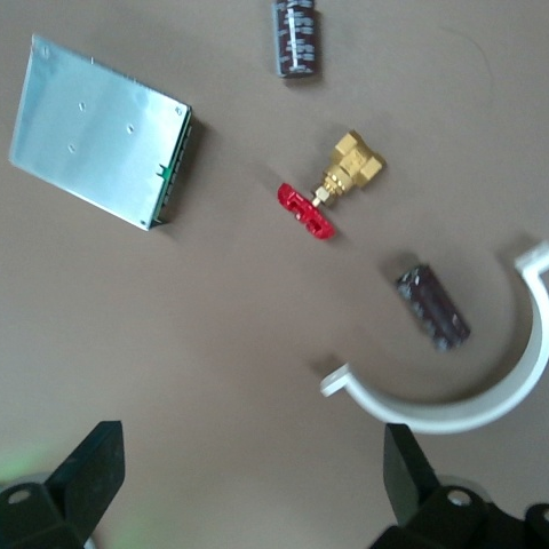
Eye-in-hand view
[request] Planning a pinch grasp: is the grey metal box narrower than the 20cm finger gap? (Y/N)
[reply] Y.
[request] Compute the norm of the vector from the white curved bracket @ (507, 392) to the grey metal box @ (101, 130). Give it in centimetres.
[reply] Approximately 36.6cm.
